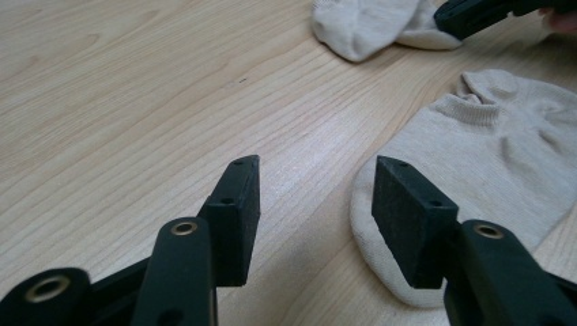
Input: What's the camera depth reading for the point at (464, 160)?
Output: 15.4 centimetres
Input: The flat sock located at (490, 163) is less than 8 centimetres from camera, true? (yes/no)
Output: no
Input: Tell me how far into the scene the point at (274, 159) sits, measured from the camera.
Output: 15.8 centimetres
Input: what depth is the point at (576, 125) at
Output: 16.9 centimetres
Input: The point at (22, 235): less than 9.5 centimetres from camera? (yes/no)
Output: no
